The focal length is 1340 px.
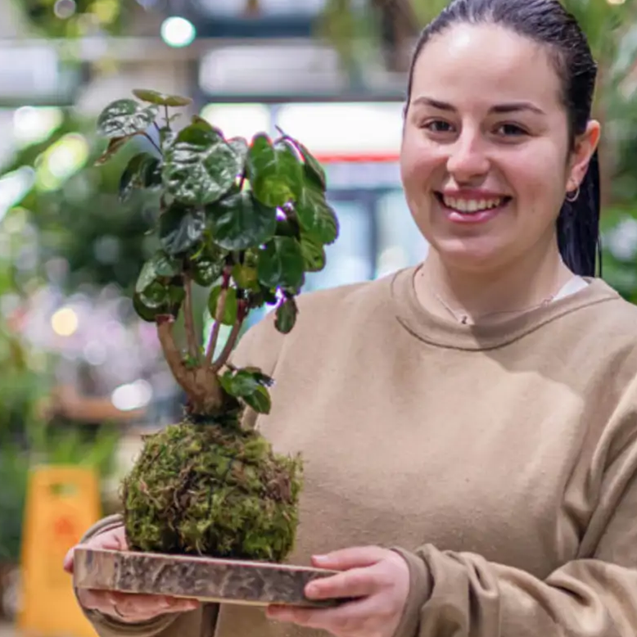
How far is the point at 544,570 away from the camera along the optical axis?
1.50 meters

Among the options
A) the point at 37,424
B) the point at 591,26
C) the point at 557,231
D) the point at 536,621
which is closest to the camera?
the point at 536,621

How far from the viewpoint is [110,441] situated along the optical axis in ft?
23.3

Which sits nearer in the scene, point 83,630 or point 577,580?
point 577,580

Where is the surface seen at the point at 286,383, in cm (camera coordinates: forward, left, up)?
(170, 4, -8)

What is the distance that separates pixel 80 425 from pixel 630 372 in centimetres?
690

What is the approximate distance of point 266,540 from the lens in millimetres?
1461

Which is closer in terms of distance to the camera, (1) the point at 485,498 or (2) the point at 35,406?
(1) the point at 485,498

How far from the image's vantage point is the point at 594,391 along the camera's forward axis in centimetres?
154

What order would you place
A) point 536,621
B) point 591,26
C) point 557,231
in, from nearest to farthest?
point 536,621, point 557,231, point 591,26

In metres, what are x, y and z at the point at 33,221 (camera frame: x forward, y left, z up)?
(7.31, 1.55, 0.53)

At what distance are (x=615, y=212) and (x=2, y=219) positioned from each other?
4.06 m

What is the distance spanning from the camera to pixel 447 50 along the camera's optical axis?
5.12 feet

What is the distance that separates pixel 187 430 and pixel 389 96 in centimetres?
1024

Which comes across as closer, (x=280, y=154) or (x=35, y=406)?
(x=280, y=154)

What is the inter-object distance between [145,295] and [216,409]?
16 centimetres

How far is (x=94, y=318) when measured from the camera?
25.6 feet

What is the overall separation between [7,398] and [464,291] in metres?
6.28

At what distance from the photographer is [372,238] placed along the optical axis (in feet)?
35.6

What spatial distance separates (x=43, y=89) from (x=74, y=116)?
4.78 meters

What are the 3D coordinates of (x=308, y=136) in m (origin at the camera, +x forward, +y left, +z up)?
(11.84, 0.09, 1.61)

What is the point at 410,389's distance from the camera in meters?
1.62

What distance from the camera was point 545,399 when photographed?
1549 mm
